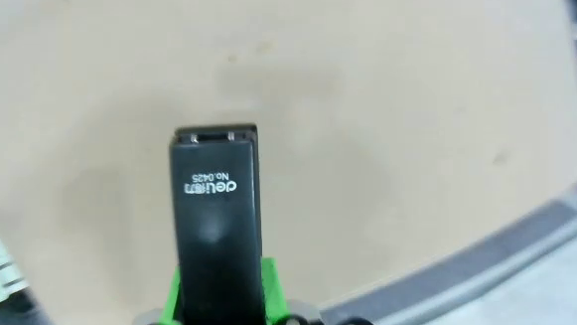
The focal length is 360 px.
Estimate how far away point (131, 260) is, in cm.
28.5
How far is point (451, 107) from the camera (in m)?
0.26
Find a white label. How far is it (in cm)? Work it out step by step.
Position in the image: (206, 183)
Opposite edges: (186, 182), (236, 182)
Apparent span = 236 - 186 = 50 px
Real span ~ 1.5 cm
Distance = focal length * real span / apparent span = 360 * 1.5 / 50 = 10.8 cm
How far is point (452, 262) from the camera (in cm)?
138.9
